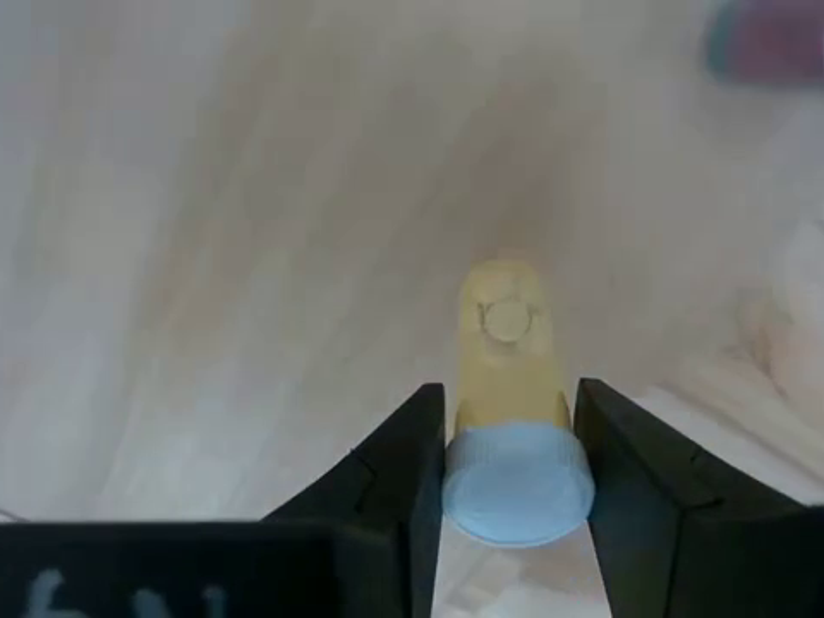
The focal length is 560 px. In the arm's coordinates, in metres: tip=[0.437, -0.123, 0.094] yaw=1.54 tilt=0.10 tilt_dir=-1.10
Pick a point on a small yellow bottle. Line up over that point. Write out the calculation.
Small yellow bottle: at (517, 486)
Going straight down, the gripper lands at: (505, 404)
Offset right in the image: about 0.002 m
Offset up in the image: about -0.001 m
Image right, in the arm's axes = (cos(yaw), sin(yaw)) = (cos(1.54), sin(1.54)) = (0.031, 1.000)
Image up, in the arm's axes = (-sin(yaw), cos(yaw)) = (-1.000, 0.031)
Move = offset right * image right + offset up * image up = 0.002 * (0.031, 1.000) + (-0.001) * (-1.000, 0.031) = (0.001, 0.002) m
Target = tip + move = (0.437, -0.123) + (0.001, 0.002) = (0.438, -0.121) m
Length of the move = sqrt(0.001^2 + 0.002^2) = 0.002 m
Lined up already (within 0.02 m)? 0.002 < 0.02, so yes
